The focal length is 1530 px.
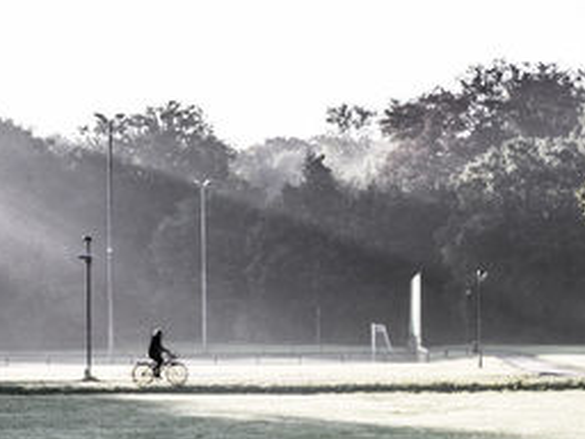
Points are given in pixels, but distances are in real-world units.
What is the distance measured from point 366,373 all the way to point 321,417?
70.8 ft

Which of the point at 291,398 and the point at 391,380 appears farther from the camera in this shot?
the point at 391,380

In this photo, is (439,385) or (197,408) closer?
(197,408)

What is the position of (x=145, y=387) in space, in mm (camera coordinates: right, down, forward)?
(-3745, 4266, 38869)

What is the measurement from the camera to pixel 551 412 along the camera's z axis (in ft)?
94.8

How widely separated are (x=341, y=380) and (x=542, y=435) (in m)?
19.3

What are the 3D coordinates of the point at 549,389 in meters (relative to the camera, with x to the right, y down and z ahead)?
(6.17, 4.09, 36.86)

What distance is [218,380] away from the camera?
44.9m

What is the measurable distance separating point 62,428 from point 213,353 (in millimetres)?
53577

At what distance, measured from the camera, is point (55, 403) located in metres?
32.8

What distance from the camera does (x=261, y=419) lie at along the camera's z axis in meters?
27.5

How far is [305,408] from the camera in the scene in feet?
102

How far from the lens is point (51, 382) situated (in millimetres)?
41744

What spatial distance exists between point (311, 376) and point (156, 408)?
16.6 metres

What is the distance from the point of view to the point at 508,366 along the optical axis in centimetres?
5755

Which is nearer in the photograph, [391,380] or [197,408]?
[197,408]

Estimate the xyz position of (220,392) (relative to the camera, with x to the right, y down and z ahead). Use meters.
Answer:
(-1.79, 4.29, 38.05)

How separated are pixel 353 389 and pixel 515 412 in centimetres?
874

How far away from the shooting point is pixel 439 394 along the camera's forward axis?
35515 mm

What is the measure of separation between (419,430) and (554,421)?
306 cm

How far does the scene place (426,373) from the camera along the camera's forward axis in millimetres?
49911
